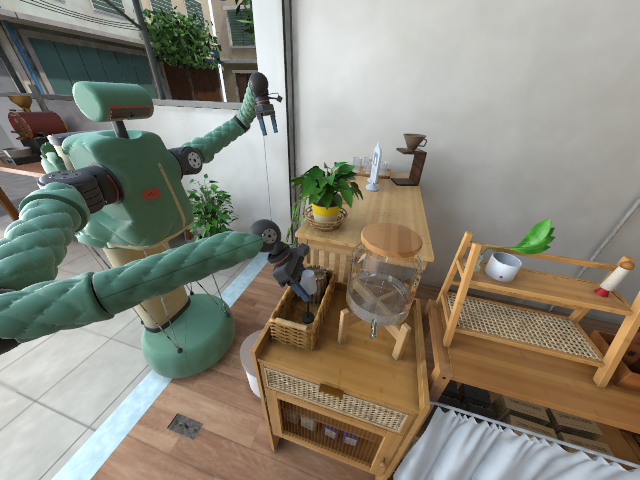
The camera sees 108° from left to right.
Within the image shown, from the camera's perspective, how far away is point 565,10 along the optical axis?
44.77 inches

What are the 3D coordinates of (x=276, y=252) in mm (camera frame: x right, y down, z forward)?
(-113, 32, 599)

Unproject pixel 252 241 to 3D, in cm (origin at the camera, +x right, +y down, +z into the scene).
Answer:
(-16.1, 0.4, 55.3)

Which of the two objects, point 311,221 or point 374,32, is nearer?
point 311,221

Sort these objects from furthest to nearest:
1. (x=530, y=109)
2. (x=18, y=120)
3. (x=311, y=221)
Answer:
(x=18, y=120), (x=530, y=109), (x=311, y=221)

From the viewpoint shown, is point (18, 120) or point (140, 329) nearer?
point (140, 329)

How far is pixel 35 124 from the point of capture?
2116mm

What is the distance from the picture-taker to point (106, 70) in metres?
7.531

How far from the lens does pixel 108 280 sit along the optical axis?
0.430m

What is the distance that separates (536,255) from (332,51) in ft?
5.234

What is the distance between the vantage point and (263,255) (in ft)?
8.085

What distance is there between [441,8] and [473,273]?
1497 millimetres

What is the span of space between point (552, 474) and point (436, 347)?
44.5 centimetres

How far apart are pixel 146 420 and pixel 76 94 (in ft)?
4.878

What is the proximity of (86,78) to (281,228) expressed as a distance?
9593 mm

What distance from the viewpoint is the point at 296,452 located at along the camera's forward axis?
111.6 centimetres

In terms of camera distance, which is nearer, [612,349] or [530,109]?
[612,349]

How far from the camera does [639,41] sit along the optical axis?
112.0cm

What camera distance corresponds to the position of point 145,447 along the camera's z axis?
3.657 ft

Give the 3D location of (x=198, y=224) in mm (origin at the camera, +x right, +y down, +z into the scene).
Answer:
(-999, -127, 1903)

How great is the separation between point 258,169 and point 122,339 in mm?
1609

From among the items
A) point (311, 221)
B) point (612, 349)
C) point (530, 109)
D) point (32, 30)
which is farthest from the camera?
point (32, 30)

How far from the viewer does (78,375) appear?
1384 mm
